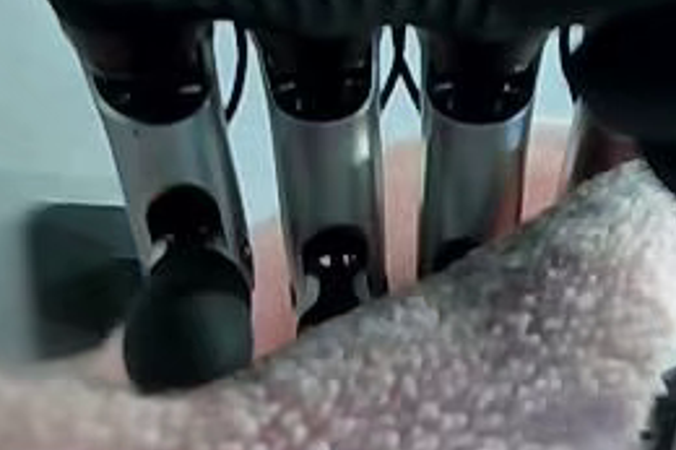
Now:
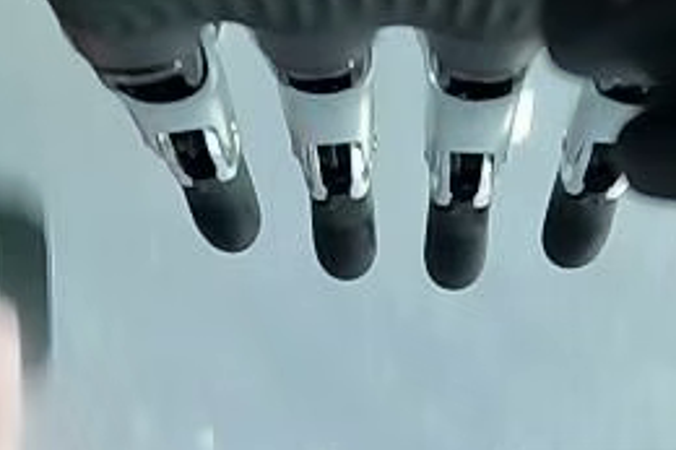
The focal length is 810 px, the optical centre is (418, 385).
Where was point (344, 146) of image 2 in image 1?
moved
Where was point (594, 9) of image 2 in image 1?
on the gripper
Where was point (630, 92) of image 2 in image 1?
on the gripper
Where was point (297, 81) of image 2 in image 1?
on the gripper
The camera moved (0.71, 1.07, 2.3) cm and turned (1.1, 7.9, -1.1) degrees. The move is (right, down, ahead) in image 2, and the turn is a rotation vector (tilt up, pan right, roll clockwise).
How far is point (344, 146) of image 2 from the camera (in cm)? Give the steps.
In image 1: it moved, so can't triangulate
Estimated depth ≈ 15.6 cm
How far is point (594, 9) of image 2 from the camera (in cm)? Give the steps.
In image 1: it moves with the camera, so can't triangulate
Estimated depth ≈ 6.3 cm
